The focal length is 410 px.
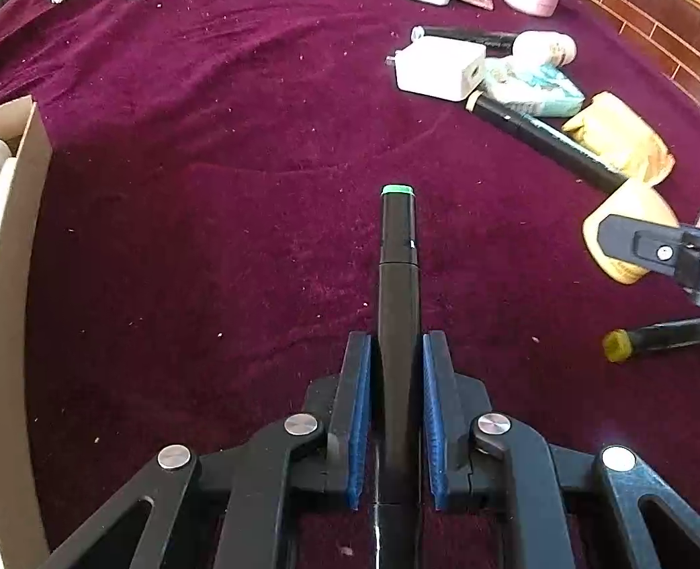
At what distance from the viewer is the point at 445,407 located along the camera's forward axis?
8.5cm

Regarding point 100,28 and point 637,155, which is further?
point 100,28

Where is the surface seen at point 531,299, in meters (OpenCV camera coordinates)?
(0.077, 0.008, 0.165)

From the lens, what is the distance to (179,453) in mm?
72

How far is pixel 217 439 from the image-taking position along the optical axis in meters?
0.13

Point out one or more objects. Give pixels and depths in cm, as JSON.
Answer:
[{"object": "green-capped black marker", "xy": [396, 297], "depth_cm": 12.2}]

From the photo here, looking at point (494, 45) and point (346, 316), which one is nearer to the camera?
point (346, 316)

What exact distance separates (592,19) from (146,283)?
0.57 metres

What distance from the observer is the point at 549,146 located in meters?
0.21

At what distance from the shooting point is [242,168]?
192mm

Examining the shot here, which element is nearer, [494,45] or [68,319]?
[68,319]

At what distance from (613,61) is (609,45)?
1.91 inches

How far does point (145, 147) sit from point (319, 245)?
4.60 inches

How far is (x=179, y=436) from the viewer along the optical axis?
0.12 meters

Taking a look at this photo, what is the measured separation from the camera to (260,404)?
13.5cm

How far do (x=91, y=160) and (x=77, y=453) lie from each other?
15.3cm

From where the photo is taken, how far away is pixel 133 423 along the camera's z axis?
125 millimetres

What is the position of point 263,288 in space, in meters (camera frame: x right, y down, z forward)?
(-0.034, 0.002, 0.159)
